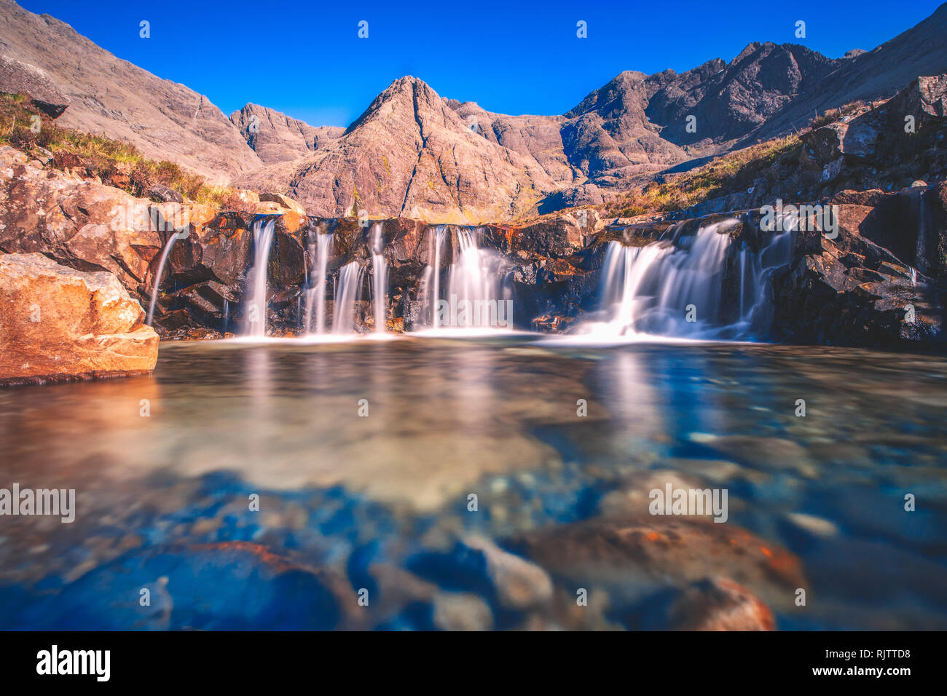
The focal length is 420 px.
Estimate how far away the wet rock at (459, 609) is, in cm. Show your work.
Opposite edges: (432, 611), (491, 611)
Actual size ~ 26.1 cm
Size in pixels = 491 - 432 = 59 px
Depth = focal length * actual size / size in pixels = 420 * 26.1 / 59 = 185.8 cm
